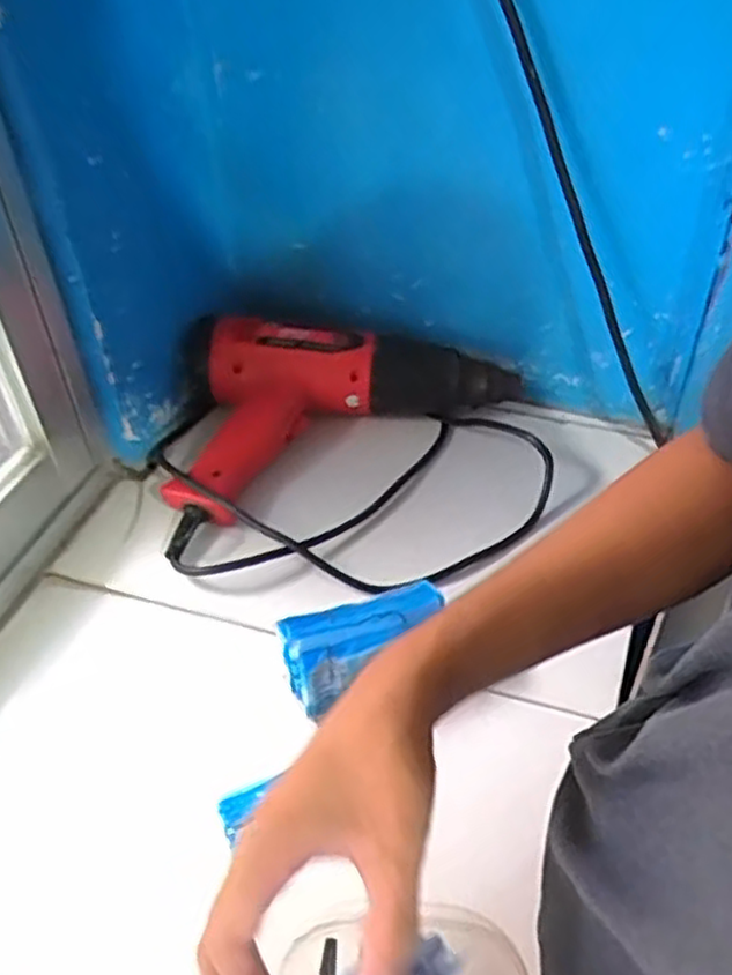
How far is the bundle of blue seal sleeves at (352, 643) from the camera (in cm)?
55.0
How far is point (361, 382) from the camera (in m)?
0.670
